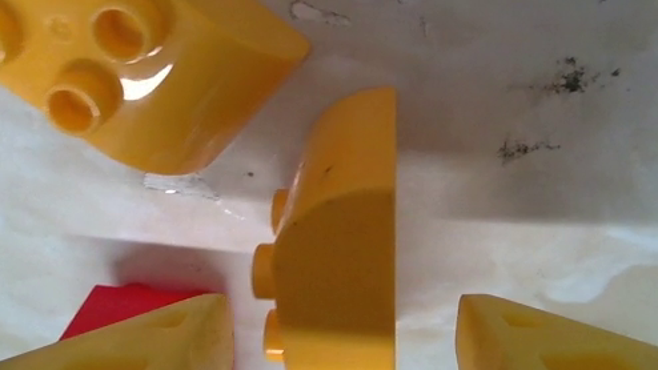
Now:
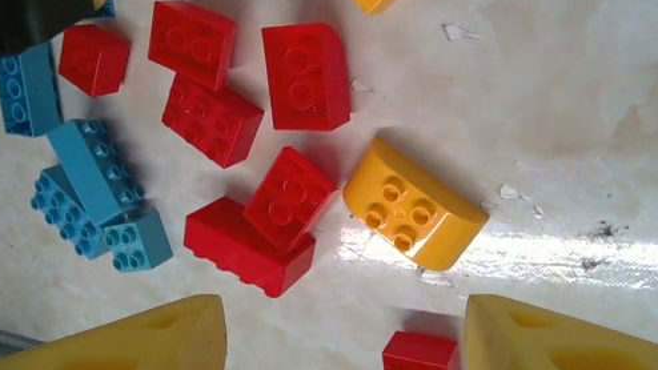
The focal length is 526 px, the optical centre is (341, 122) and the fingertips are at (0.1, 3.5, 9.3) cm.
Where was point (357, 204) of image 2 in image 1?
out of view
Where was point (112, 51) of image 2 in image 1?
out of view
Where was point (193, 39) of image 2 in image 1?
out of view
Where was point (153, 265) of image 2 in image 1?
out of view
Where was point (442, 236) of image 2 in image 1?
[190, 89]
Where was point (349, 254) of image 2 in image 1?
out of view
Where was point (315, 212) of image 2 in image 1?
out of view
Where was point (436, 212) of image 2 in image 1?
[175, 24]
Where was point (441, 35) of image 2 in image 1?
out of view
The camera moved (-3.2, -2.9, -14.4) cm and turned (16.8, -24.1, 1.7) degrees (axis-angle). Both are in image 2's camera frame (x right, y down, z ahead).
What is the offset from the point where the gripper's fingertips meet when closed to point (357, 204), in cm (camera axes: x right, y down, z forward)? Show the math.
Match in image 1: out of view, so can't triangulate
Depth by eye: about 24.1 cm
Right of the camera = (x - centre x) * depth / focal length = (357 - 341) * 24.1 / 526 = 0.7 cm
Down from the camera = (y - centre y) * depth / focal length = (204 - 122) * 24.1 / 526 = 3.8 cm
Offset = (right, down, depth) - fingertips = (0.7, 3.8, 24.1) - (0.1, 3.5, 9.3) = (0.6, 0.3, 14.8) cm
Between the fingers? no
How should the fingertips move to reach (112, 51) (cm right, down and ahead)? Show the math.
Match in image 1: out of view, so can't triangulate
Depth by eye: about 29.8 cm
Right of the camera = (x - centre x) * depth / focal length = (112 - 341) * 29.8 / 526 = -13.0 cm
Down from the camera = (y - centre y) * depth / focal length = (51 - 122) * 29.8 / 526 = -4.0 cm
Offset = (right, down, depth) - fingertips = (-13.0, -4.0, 29.8) - (0.1, 3.5, 9.3) = (-13.1, -7.5, 20.5) cm
Between the fingers? no
